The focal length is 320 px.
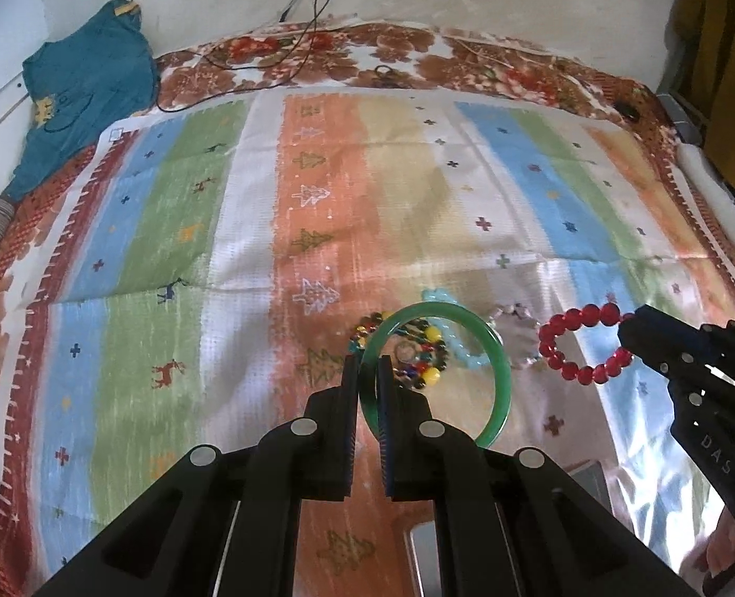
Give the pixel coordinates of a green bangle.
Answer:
[498, 362]

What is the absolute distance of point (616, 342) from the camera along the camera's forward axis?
0.28m

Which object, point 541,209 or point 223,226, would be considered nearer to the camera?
point 223,226

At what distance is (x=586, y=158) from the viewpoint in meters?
0.47

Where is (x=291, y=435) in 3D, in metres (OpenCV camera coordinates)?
(-0.019, 0.035, 0.075)

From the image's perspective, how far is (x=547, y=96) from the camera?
589mm

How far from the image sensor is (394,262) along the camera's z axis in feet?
1.02

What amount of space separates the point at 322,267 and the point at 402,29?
0.72m

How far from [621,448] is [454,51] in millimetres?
845

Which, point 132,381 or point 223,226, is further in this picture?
point 223,226

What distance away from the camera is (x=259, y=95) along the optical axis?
0.48 m

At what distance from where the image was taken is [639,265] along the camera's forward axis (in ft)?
1.11

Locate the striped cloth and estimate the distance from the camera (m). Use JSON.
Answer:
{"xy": [202, 256], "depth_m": 0.298}

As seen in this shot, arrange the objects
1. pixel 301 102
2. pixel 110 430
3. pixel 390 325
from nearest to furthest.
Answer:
pixel 390 325
pixel 110 430
pixel 301 102

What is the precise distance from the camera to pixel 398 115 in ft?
1.52

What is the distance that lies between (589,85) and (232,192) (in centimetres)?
99.3

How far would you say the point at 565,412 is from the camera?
23.8cm

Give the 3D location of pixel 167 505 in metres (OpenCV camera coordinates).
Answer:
(-0.044, 0.046, 0.050)

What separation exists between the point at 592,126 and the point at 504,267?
2.021 feet
